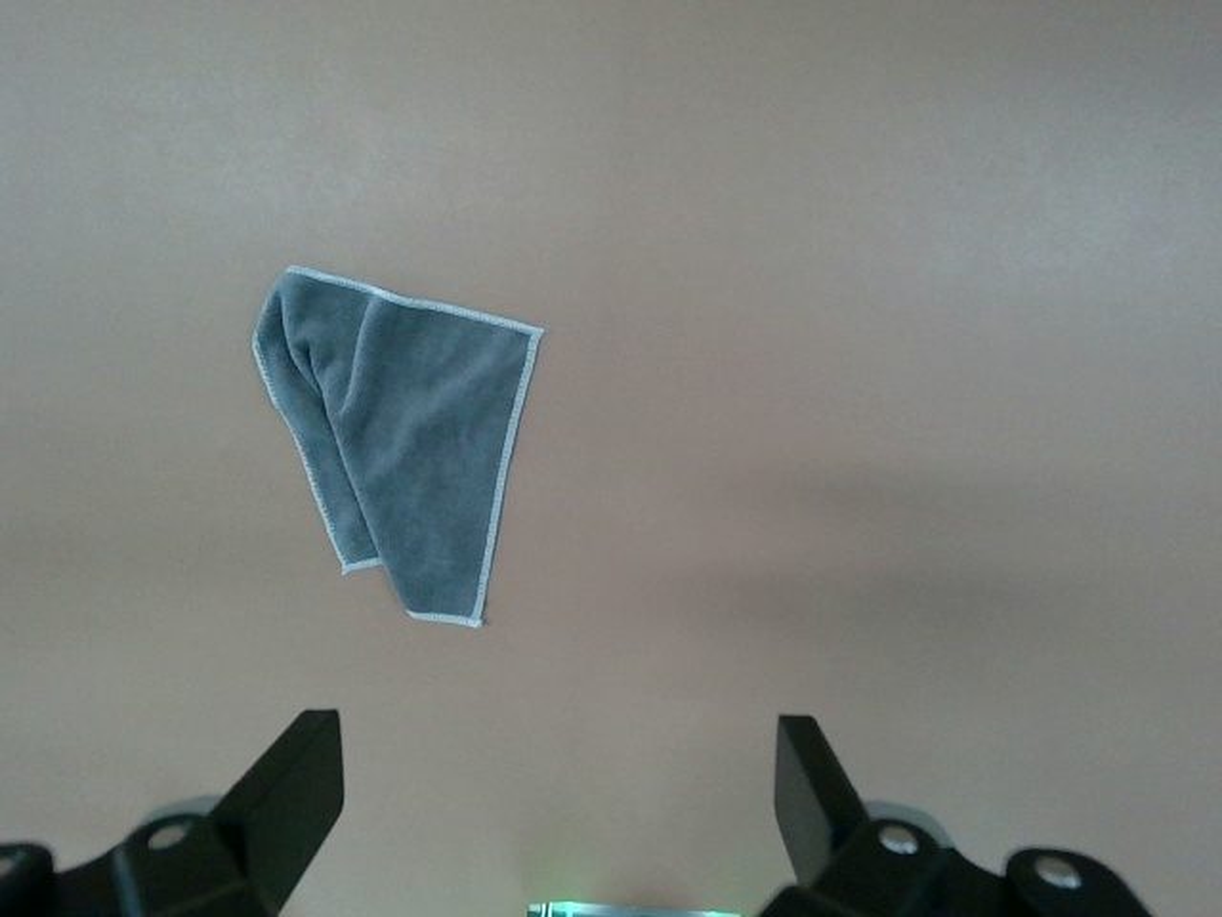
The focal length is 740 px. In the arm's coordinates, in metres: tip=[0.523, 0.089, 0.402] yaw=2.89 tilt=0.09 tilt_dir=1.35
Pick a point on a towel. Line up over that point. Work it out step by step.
Towel: at (396, 392)
Spot straight below the gripper: (594, 431)
Error right in the picture ≈ -0.148 m
Error up in the picture ≈ 0.032 m
Picture right, in the arm's axes = (cos(yaw), sin(yaw)) = (cos(2.89), sin(2.89)) = (-0.969, 0.249)
Picture up, in the arm's axes = (-sin(yaw), cos(yaw)) = (-0.249, -0.969)
Move = error right · picture right + error up · picture up = -0.148 · (-0.969, 0.249) + 0.032 · (-0.249, -0.969) = (0.135, -0.068) m
New position = tip + move = (0.523, 0.089) + (0.135, -0.068) = (0.658, 0.021) m
Length of the move = √(0.135² + (-0.068)²) = 0.151 m
Already lined up (within 0.02 m)? 0.151 ≥ 0.02, so no
